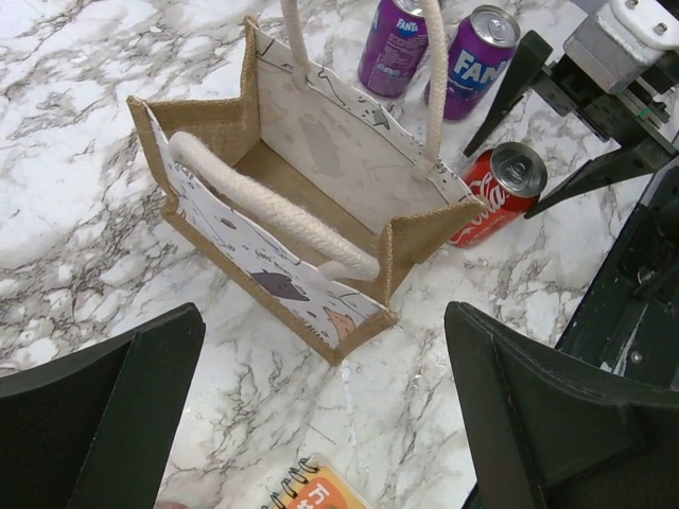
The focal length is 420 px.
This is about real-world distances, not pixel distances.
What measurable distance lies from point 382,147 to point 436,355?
0.679 ft

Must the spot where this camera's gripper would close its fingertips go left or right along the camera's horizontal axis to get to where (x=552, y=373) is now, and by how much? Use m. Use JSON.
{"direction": "right", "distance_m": 0.049}

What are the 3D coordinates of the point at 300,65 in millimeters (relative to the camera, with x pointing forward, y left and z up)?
(298, 31, 141)

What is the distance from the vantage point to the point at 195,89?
446mm

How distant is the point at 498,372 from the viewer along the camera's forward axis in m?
0.10

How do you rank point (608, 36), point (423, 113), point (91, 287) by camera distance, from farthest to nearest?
1. point (423, 113)
2. point (91, 287)
3. point (608, 36)

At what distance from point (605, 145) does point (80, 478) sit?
642mm

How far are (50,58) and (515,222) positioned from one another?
1.730 feet

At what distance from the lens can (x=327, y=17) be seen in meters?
0.52

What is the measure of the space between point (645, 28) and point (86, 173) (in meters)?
0.44

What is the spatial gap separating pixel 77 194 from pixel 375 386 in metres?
0.33

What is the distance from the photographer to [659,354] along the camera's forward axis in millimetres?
454

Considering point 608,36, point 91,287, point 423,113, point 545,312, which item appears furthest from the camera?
point 423,113

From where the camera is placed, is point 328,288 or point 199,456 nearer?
point 328,288

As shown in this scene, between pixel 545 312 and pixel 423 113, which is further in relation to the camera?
pixel 423 113

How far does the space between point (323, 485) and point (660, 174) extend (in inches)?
22.65

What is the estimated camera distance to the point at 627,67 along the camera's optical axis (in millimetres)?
219

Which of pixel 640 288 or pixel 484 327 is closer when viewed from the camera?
pixel 484 327

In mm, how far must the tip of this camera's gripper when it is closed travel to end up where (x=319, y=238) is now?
30

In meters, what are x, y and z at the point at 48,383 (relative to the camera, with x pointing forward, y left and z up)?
(0.077, 0.055, -0.023)

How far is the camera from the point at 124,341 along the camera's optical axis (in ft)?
0.34

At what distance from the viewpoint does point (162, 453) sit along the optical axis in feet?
0.38

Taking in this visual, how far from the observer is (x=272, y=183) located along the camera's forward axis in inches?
16.67

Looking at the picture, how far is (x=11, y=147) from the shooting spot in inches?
15.19

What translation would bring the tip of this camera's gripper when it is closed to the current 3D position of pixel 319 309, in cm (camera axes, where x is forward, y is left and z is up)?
(17.7, 1.1, -2.0)

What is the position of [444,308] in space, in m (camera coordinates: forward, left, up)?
(0.423, -0.102, -0.049)

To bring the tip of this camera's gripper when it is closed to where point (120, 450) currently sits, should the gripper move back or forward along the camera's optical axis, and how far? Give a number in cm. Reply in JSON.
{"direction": "back", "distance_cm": 5.5}
